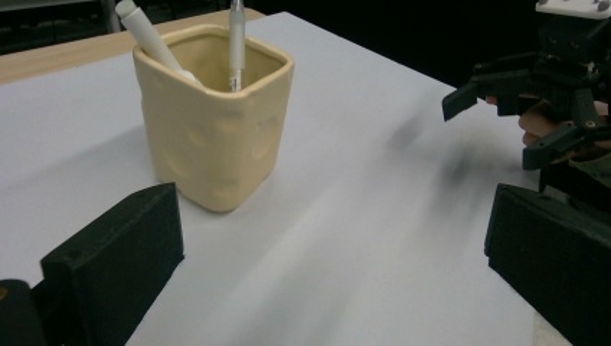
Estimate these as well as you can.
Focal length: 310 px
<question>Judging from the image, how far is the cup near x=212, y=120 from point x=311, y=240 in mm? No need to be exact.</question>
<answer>125 mm</answer>
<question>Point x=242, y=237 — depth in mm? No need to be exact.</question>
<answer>240 mm</answer>
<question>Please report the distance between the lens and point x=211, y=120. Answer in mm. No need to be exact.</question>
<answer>181 mm</answer>
